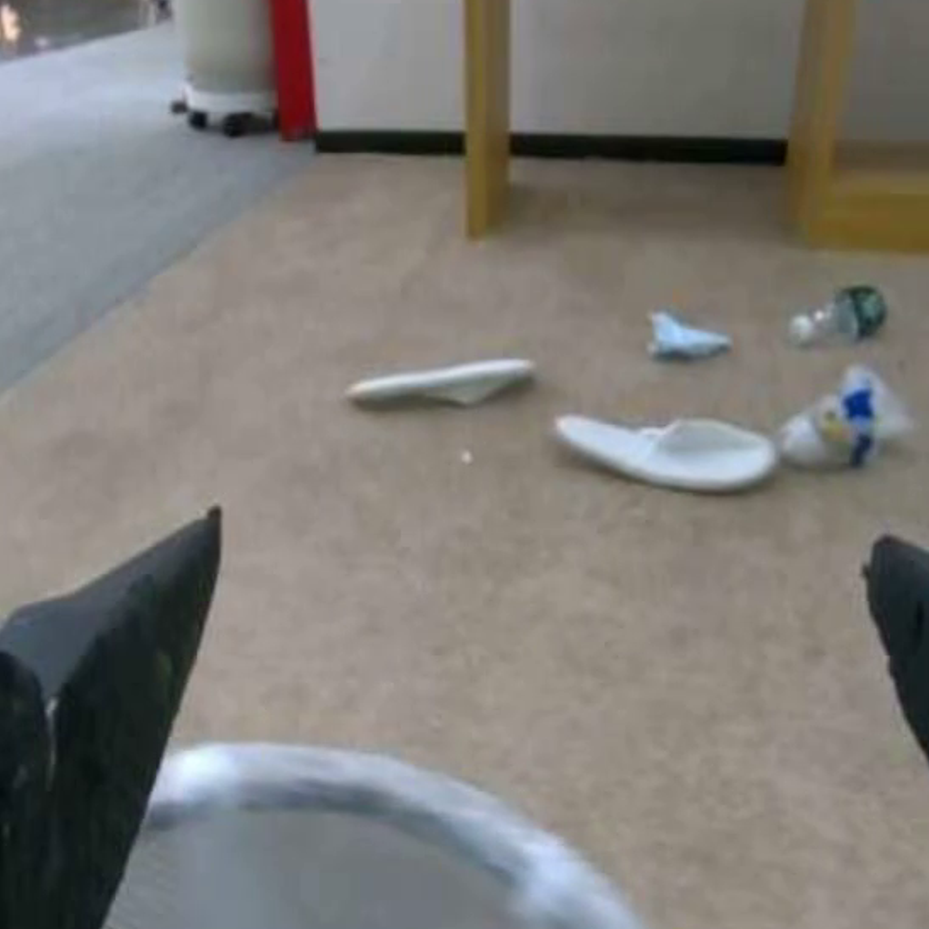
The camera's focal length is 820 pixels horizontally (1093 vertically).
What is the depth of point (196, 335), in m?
1.33
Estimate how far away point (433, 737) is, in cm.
67.7
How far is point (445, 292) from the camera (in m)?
1.44
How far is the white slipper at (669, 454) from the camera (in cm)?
94.3
